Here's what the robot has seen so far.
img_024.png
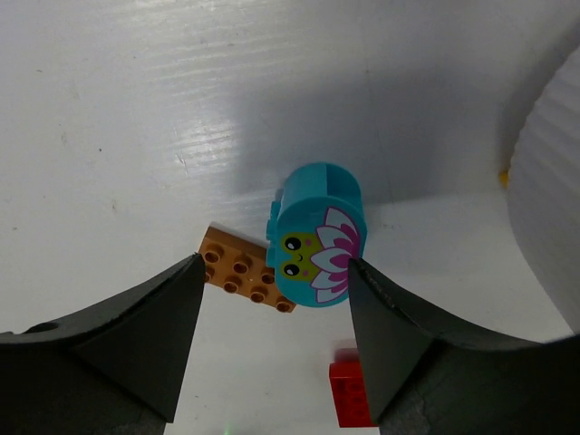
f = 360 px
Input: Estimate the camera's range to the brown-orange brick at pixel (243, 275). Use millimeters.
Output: 196
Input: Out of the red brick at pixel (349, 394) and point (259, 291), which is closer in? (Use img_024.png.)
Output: point (259, 291)
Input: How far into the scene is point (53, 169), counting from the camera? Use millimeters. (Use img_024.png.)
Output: 180
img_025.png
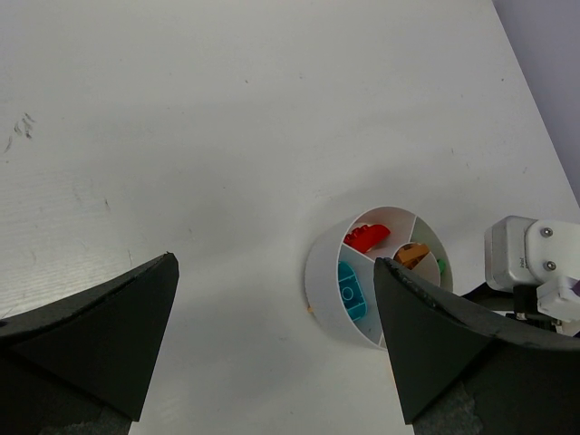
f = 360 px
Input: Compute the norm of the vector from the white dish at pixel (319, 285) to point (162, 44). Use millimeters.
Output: 332
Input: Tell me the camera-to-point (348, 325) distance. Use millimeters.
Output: 342
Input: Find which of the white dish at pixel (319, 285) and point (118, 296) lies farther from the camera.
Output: white dish at pixel (319, 285)
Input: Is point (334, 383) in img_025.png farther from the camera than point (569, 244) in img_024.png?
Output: yes
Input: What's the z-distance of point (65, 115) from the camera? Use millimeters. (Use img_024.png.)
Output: 163
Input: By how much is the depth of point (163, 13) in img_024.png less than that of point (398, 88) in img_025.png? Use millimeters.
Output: 421
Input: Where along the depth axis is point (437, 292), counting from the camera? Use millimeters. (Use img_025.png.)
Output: 102
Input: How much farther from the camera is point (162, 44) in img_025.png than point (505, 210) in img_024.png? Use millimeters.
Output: 245
